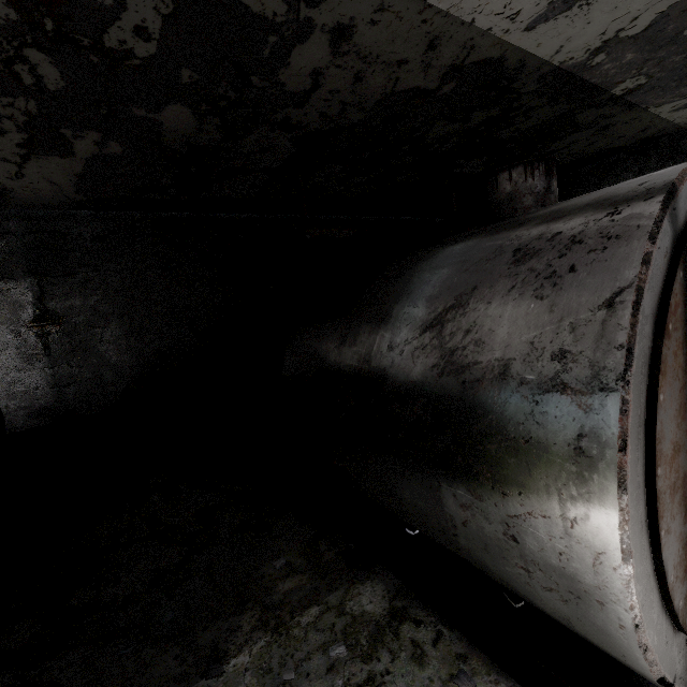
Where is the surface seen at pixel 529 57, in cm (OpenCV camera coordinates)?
(323, -496, 595)

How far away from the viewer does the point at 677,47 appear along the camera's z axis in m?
6.30

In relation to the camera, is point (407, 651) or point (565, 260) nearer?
point (565, 260)

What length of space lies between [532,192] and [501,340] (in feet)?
6.11

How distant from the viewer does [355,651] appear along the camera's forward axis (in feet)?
10.3

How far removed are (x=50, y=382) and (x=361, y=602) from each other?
1020 centimetres

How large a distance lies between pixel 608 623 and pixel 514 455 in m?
0.94

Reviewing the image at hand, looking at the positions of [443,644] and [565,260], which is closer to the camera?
[565,260]

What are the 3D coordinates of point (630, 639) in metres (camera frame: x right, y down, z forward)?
(1.46, 1.51, 1.75)

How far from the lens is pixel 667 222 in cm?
184

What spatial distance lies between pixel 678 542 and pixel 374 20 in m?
6.33

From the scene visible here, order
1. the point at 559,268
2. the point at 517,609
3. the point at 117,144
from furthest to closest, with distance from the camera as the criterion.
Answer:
1. the point at 117,144
2. the point at 517,609
3. the point at 559,268

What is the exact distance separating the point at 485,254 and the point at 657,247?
1062mm

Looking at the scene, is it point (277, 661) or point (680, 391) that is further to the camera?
point (277, 661)

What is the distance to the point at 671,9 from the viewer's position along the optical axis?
17.4 ft

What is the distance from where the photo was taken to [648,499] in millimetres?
1699

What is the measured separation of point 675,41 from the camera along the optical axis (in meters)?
6.11

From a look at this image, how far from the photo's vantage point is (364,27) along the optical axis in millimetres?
4781

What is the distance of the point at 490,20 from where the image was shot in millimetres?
5000

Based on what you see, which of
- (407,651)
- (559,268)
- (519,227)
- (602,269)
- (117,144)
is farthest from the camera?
(117,144)

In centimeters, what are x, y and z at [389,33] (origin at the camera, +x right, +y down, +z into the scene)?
(66, -447, 496)

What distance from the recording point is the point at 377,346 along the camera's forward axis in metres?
3.19

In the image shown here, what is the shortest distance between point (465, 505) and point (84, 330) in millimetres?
11209
